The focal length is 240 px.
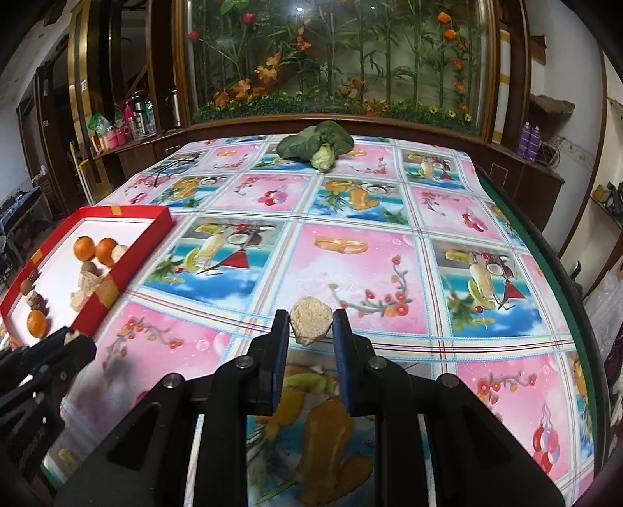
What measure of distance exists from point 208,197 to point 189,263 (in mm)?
155

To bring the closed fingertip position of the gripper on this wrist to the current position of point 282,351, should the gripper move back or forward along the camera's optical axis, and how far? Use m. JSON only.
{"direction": "back", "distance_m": 0.042}

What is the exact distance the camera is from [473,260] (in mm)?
220

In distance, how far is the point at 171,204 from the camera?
33.4 centimetres

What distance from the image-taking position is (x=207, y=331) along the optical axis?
168mm

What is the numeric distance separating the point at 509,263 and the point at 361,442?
0.257 m

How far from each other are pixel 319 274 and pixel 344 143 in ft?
0.989

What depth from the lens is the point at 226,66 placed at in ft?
3.335

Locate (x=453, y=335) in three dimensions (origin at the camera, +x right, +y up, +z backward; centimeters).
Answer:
(11.4, -6.2, -15.6)

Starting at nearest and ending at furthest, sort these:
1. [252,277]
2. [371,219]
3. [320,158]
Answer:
[252,277], [371,219], [320,158]

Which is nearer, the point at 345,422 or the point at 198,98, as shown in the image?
the point at 345,422

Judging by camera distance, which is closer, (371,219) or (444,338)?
(444,338)

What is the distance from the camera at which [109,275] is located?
173 millimetres

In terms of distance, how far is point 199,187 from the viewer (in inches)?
14.90

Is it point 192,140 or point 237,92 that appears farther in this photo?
point 192,140

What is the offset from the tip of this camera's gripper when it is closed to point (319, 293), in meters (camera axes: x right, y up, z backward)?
(0.008, 0.007, -0.067)

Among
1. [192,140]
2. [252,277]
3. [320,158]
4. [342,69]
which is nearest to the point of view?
[252,277]

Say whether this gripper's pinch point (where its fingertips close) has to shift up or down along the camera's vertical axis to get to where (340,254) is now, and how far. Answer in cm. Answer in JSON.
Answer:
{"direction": "up", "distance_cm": 4.0}

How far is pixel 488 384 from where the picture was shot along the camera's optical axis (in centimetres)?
11.9

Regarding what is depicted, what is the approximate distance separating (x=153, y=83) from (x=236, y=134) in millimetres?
766

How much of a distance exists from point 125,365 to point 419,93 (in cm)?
148.4

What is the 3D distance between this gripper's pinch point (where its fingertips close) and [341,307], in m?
0.060

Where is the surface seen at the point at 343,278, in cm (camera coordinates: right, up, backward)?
(3.1, -1.8, -20.9)

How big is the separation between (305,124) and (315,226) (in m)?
1.062

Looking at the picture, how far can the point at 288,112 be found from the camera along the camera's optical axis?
1.144 m

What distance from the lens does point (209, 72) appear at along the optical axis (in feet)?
3.444

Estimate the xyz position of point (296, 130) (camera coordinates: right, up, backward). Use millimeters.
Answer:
(-66, 669, -1140)
